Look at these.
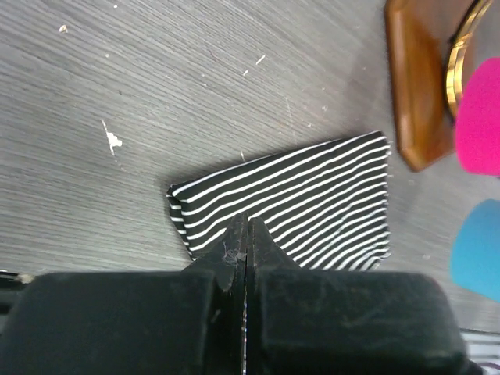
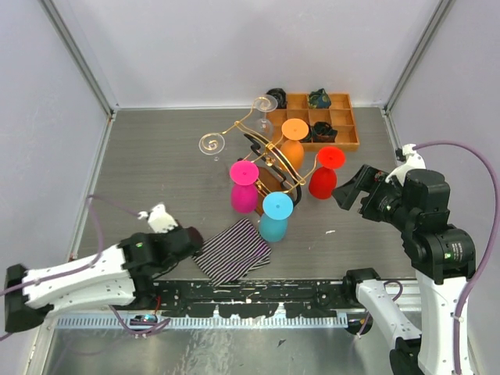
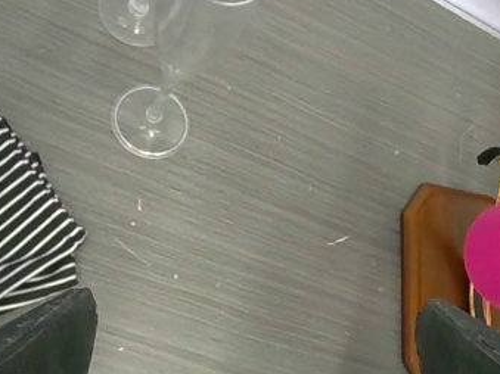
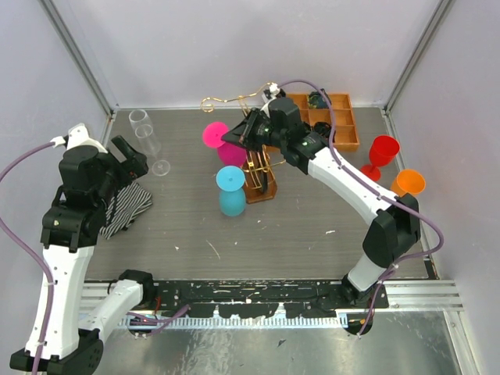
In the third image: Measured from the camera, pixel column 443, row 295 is 0.549 metres away.
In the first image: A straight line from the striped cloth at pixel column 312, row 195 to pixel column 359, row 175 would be 0.057 metres long.
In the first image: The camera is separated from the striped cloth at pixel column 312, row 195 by 0.280 metres.
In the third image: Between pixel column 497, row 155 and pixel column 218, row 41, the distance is 0.367 metres.
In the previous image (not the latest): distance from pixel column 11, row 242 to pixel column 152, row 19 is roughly 0.242 metres
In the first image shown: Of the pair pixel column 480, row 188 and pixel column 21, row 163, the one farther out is pixel column 480, row 188.
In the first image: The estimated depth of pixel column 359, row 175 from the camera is 0.299 metres.
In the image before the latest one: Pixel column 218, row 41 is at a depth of 0.359 metres.
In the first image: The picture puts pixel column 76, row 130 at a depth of 0.191 metres.
